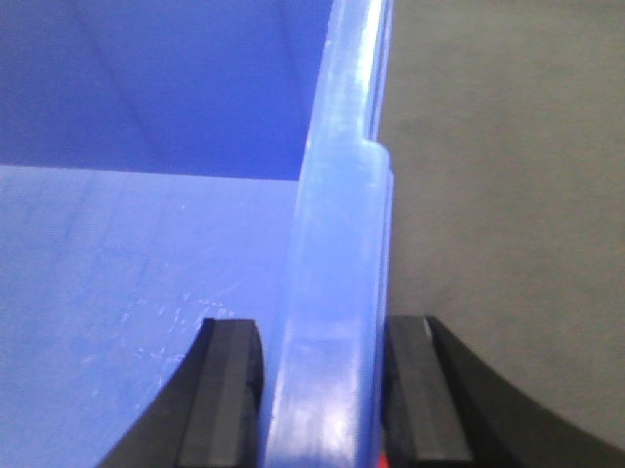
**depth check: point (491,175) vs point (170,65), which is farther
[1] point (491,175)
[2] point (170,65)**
1

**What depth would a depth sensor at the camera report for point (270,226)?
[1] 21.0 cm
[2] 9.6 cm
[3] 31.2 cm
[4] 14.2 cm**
3

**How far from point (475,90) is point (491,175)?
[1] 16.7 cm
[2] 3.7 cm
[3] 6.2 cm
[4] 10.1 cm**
1

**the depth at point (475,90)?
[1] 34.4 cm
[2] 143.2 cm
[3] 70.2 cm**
3

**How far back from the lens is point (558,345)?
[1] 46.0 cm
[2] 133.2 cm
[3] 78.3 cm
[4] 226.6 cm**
1

